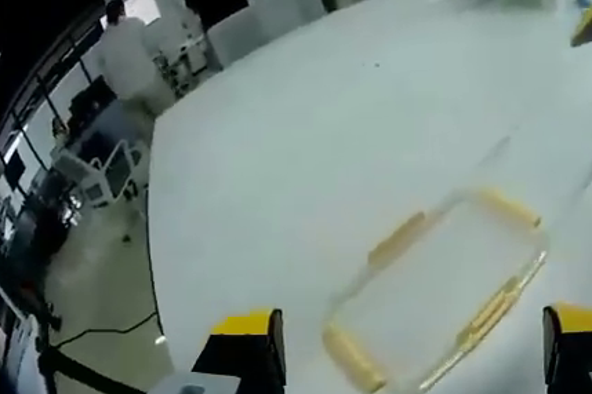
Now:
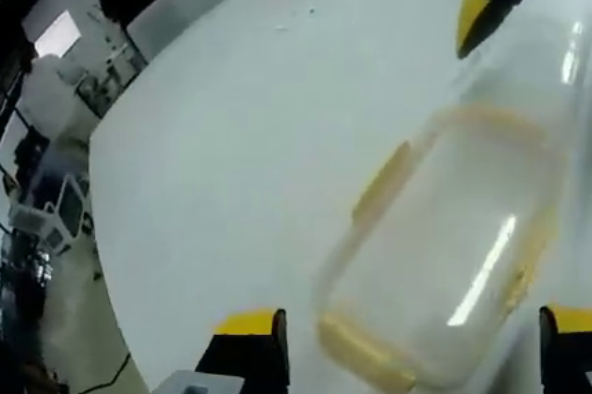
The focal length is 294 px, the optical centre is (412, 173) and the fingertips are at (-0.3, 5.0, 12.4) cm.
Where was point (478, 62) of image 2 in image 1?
[506, 144]
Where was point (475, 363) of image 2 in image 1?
[431, 386]
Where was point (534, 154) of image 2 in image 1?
[524, 239]
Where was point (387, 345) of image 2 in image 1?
[372, 358]
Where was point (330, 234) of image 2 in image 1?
[350, 267]
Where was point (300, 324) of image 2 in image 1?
[311, 326]
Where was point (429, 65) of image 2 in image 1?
[473, 132]
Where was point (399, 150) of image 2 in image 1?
[413, 218]
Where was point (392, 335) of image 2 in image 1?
[378, 350]
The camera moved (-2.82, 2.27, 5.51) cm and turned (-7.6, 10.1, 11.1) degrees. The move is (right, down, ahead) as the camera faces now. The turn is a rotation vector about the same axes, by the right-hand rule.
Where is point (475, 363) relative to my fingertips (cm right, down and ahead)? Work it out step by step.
Same point in image 1: (431, 386)
Lens distortion: large, but it has little effect on this depth
With the camera's turn undone = (431, 386) rotated by (7.6, -10.1, -11.1) degrees = (414, 328)
Parallax in x = 414 - 475 = -61 px
Pixels from centre = 414 - 412 = 2 px
Depth = (focal length * move right - pixels from centre * move ahead) / parallax = (294 * (-2.82) - 2 * 5.51) / (-61) = (-829.08 - 11.02) / (-61) = -840.1 / (-61) = 13.8 cm
Right of the camera: about 3.5 cm
Down from the camera: about 10.7 cm
From the fingertips = (right, down, depth) - fingertips = (3.5, 10.7, 13.8) - (-0.3, 5.0, 12.4) = (3.8, 5.7, 1.4) cm
If I closed now, would that point be between the fingertips? no
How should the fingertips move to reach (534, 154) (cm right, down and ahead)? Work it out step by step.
Same point in image 1: (524, 239)
Lens distortion: small
With the camera's turn undone = (524, 239) rotated by (7.6, -10.1, -11.1) degrees = (473, 181)
Parallax in x = 473 - 534 = -61 px
Pixels from centre = 473 - 412 = 61 px
Depth = (focal length * move right - pixels from centre * move ahead) / parallax = (294 * (-2.82) - 61 * 5.51) / (-61) = (-829.08 - 336.11) / (-61) = -1165.19 / (-61) = 19.1 cm
Right of the camera: about 8.4 cm
Down from the camera: about -1.3 cm
From the fingertips = (right, down, depth) - fingertips = (8.4, -1.3, 19.1) - (-0.3, 5.0, 12.4) = (8.7, -6.3, 6.7) cm
If I closed now, would that point be between the fingertips? no
